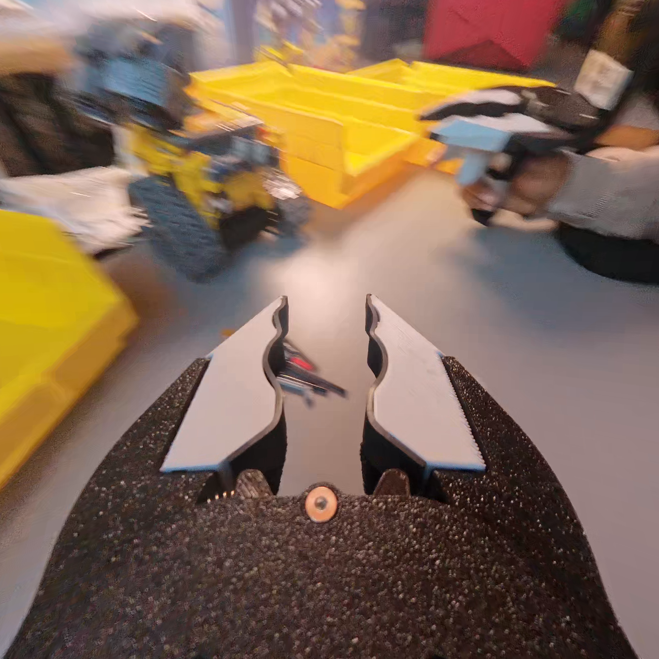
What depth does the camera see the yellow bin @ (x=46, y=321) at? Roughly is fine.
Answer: 22 cm
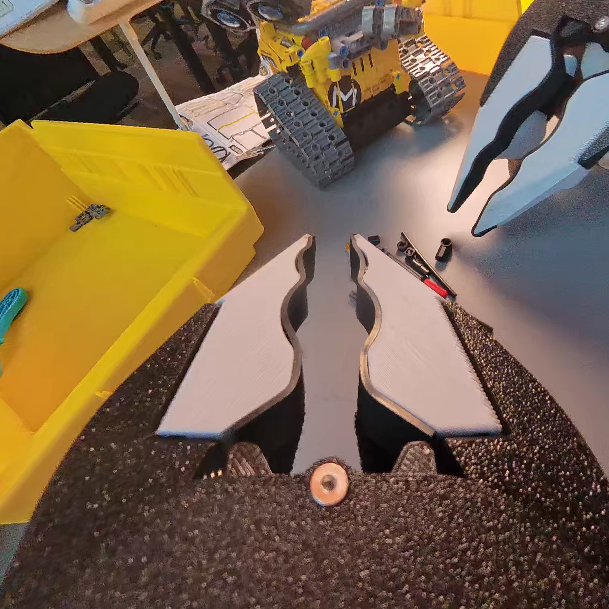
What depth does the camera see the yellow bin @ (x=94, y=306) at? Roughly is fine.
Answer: 31 cm
